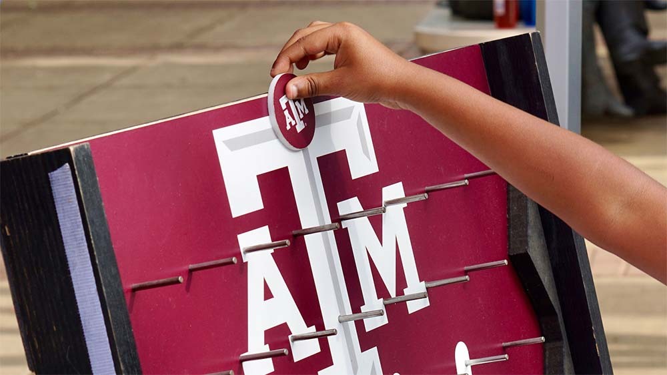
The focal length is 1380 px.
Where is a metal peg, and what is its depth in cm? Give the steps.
Pixel: (156, 283)
Opposite edges: (130, 288), (182, 279)
Apparent size = √((182 − 130)² + (288 − 279)²) = 53 px
Real size ≈ 5.0 cm
Depth = focal length × real size ÷ apparent size = 1380 × 5.0 ÷ 53 = 130.2 cm
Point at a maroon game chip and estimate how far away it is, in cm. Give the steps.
Pixel: (290, 115)
Opposite edges: (275, 76), (303, 148)
Apparent size = √((303 − 275)² + (148 − 76)²) = 77 px
Real size ≈ 8.1 cm
Depth = focal length × real size ÷ apparent size = 1380 × 8.1 ÷ 77 = 145.2 cm
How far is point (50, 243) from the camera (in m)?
1.23
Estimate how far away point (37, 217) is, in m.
1.23
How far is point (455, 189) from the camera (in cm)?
162.0
